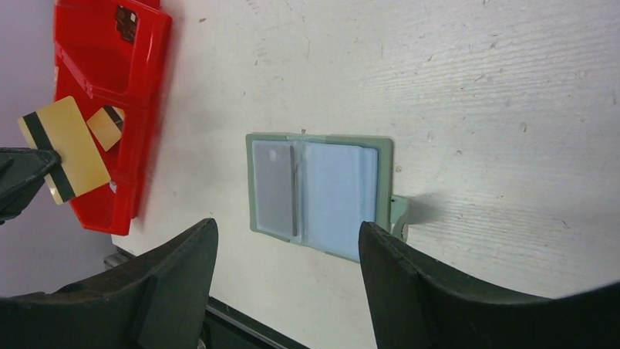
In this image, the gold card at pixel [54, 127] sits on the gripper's left.
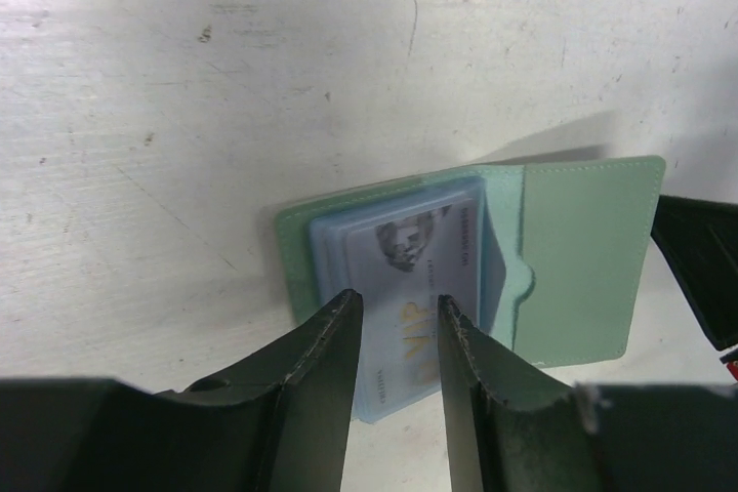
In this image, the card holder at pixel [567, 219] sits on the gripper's right.
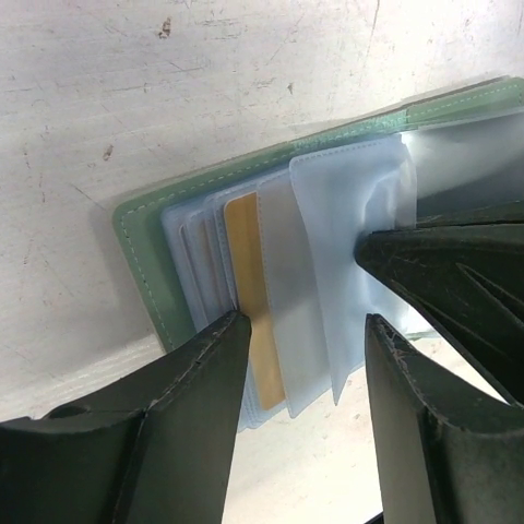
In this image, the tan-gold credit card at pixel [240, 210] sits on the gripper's left.
